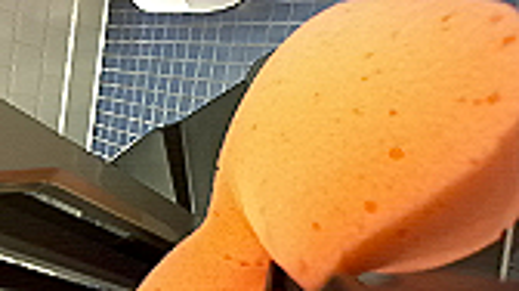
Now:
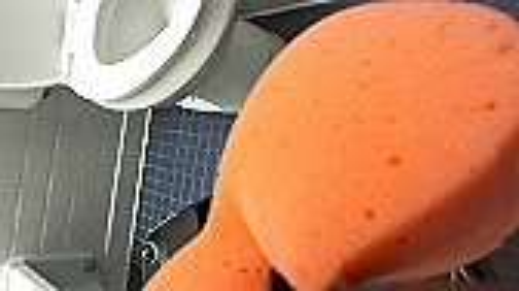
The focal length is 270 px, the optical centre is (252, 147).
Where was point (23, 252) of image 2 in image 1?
out of view
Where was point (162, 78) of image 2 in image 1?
out of view
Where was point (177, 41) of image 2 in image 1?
out of view
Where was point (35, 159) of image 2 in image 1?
out of view
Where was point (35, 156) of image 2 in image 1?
out of view
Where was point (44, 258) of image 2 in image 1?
out of view
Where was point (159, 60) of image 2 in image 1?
out of view
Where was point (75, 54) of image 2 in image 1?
out of view
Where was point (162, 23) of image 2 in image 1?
out of view
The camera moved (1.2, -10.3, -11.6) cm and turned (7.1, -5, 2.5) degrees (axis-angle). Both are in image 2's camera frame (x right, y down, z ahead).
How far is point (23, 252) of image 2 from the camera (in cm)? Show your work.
In image 1: out of view, so can't triangulate
Estimated depth ≈ 87.9 cm
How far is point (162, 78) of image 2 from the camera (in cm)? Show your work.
In image 1: out of view, so can't triangulate
Estimated depth ≈ 46.0 cm
